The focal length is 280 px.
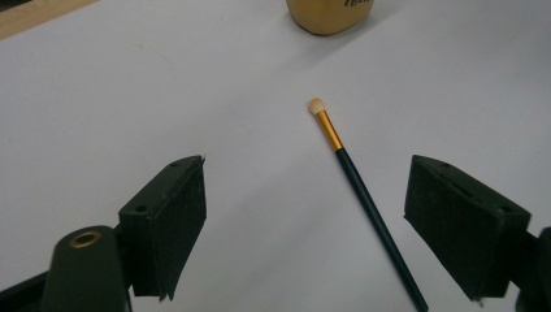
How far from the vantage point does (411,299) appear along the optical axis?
0.155 m

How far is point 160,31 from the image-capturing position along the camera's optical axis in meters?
0.277

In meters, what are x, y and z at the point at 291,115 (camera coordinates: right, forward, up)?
(0.012, 0.222, 0.032)

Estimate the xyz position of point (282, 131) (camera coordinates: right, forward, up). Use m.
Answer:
(0.005, 0.214, 0.018)

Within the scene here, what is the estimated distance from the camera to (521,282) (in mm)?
66

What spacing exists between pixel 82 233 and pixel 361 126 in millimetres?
190

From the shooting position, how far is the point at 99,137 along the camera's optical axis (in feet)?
0.705

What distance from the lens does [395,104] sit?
0.226 meters

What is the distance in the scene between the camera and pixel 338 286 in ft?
0.525

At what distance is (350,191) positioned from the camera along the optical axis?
7.45 inches

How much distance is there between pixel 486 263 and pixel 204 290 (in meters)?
0.139

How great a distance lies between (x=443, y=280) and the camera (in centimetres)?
16.0

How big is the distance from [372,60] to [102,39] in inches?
10.17

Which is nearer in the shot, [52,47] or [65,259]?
[65,259]

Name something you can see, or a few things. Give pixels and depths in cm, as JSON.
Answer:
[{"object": "brush", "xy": [363, 195], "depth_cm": 18.3}]

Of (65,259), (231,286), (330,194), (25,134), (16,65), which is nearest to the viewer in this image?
(65,259)

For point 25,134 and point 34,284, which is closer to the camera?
point 34,284

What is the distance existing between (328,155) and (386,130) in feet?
0.167
